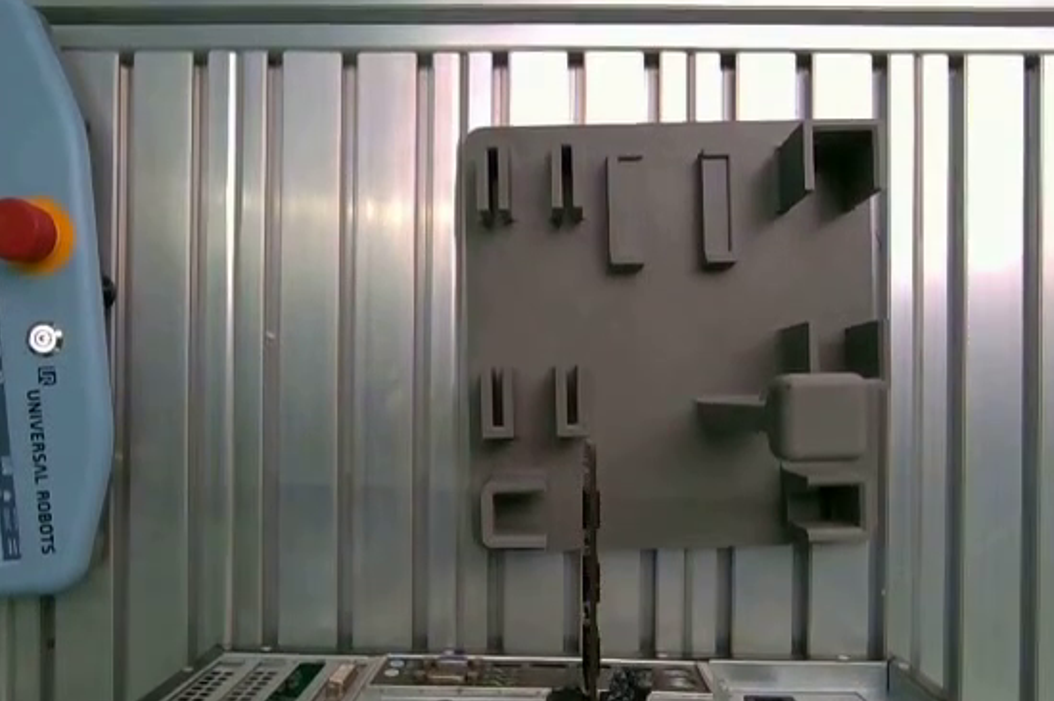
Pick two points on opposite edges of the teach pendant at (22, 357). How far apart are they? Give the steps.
Real span ≈ 28.7 cm
Endpoints: (22, 2), (22, 594)
Span in pixels = 594 - 2 = 592 px
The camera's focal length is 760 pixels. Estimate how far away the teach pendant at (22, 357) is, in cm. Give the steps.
Depth = focal length * real span / span in pixels = 760 * 28.7 / 592 = 36.8 cm
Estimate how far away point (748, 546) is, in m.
0.391
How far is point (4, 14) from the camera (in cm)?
36.2
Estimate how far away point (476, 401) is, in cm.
38.9
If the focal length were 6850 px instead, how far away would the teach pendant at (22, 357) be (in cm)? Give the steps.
Depth = focal length * real span / span in pixels = 6850 * 28.7 / 592 = 332.1 cm
